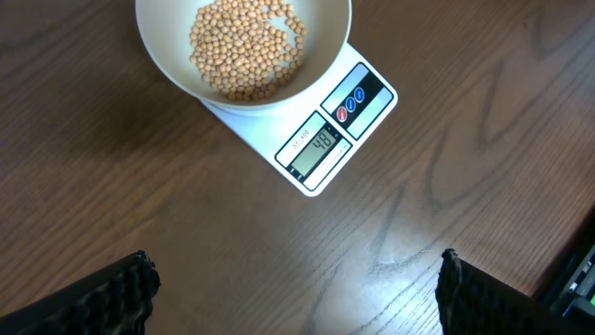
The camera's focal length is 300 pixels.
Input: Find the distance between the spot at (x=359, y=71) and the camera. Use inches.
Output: 12.7 in
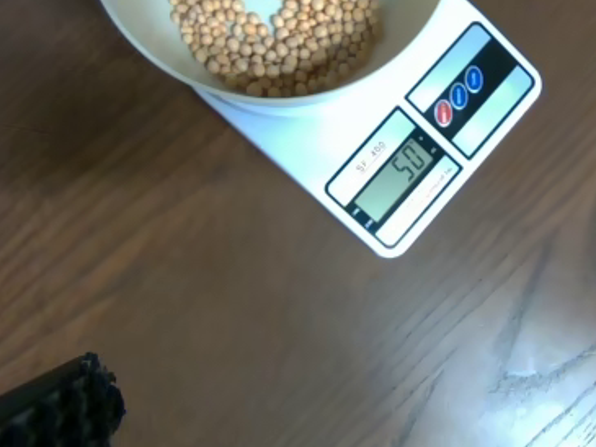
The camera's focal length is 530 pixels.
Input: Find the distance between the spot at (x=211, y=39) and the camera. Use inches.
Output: 11.3 in
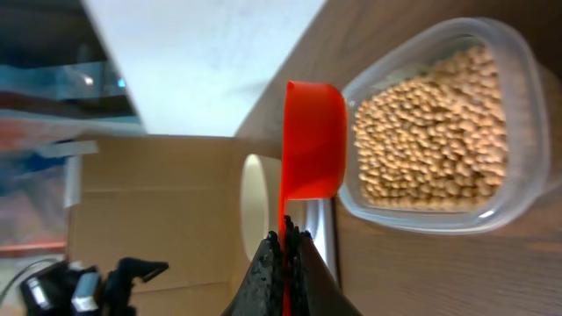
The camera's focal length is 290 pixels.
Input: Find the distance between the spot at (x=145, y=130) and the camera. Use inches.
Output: 43.7 in
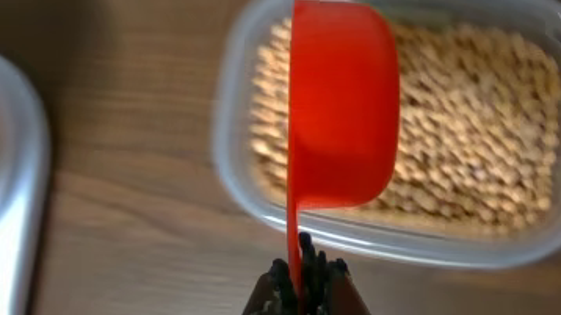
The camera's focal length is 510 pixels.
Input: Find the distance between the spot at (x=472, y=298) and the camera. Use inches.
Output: 10.5 in
